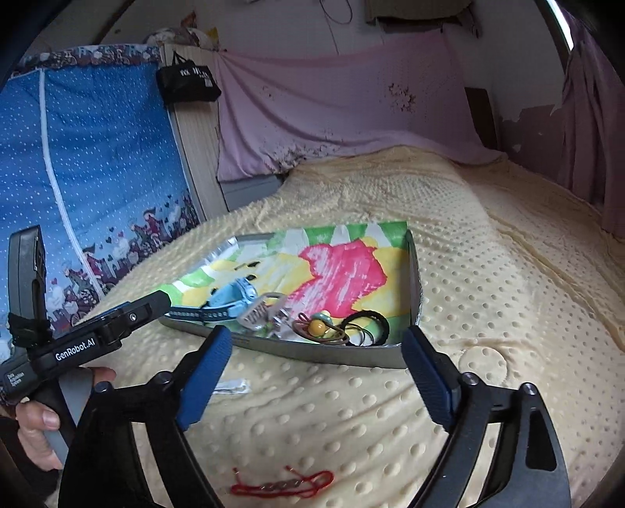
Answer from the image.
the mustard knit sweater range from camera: not in the image
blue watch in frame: yes
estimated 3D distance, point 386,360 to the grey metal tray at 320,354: 5.7 centimetres
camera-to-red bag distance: red bag not visible
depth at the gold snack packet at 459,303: gold snack packet not found
